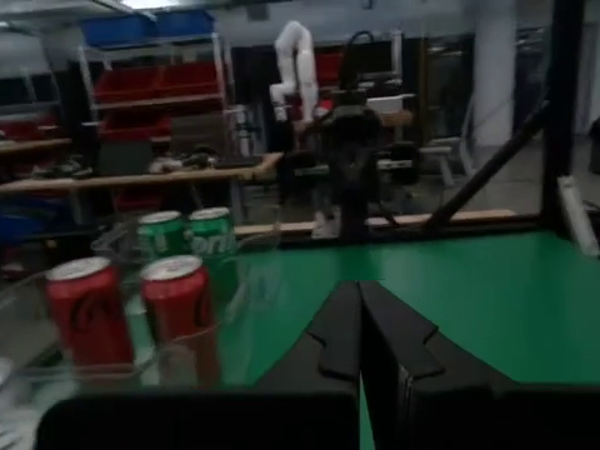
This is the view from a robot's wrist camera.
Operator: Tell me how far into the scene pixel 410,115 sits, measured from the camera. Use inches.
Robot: I'd say 106.5 in.
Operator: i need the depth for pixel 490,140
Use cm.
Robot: Pixel 490,140 sits about 419.9 cm away.
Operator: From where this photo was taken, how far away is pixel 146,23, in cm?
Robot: I'd estimate 353.8 cm.
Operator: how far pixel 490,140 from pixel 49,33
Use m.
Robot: That's roughly 4.535 m.
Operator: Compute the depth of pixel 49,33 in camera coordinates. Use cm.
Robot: It's roughly 396.7 cm from the lens.
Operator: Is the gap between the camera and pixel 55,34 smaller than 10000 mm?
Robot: yes
